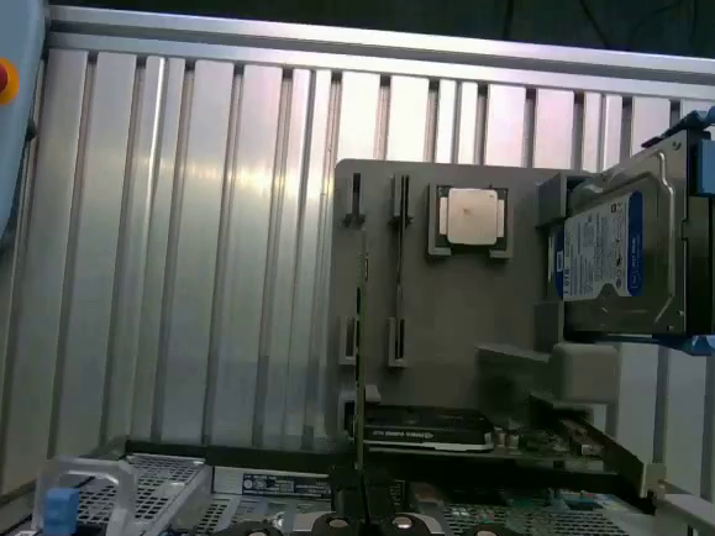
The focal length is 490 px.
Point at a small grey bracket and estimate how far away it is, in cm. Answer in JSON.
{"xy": [398, 361], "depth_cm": 35.4}
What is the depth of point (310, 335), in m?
0.38
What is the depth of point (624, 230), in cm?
27.9
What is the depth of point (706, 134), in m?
0.24
